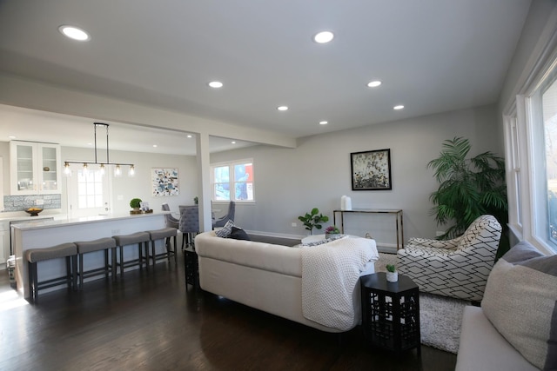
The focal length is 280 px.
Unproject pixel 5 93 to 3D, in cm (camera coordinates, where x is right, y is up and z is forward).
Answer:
(-256, 87, 258)

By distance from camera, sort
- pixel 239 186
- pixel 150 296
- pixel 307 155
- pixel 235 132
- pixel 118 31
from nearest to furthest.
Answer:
pixel 118 31 → pixel 150 296 → pixel 235 132 → pixel 307 155 → pixel 239 186

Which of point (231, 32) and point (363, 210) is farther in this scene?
point (363, 210)

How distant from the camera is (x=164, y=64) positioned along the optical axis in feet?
8.28

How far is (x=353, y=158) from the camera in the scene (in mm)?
5801

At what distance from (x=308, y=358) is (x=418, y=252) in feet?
6.14

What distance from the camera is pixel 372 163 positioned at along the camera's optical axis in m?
5.59

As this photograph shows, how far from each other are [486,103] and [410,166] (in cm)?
148

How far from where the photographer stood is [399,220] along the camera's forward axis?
5.28 metres

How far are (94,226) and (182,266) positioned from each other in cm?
149

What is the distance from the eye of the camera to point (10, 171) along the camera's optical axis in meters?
5.59

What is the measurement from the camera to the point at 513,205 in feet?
11.3

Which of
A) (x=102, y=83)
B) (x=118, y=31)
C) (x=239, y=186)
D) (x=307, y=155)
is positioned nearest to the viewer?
(x=118, y=31)

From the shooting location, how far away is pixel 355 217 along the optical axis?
19.1ft

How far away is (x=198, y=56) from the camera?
7.83 feet

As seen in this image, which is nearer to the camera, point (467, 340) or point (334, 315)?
point (467, 340)

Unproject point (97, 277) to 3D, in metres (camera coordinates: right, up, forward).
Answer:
(-2.75, -1.41, 4.20)

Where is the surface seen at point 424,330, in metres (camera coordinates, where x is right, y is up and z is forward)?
(1.25, -1.25, 2.37)

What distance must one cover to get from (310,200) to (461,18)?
4.84 metres

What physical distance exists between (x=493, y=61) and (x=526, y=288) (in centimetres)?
245

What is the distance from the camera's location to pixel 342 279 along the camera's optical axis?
214cm

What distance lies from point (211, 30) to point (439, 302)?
3.34 metres

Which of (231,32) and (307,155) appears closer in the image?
(231,32)
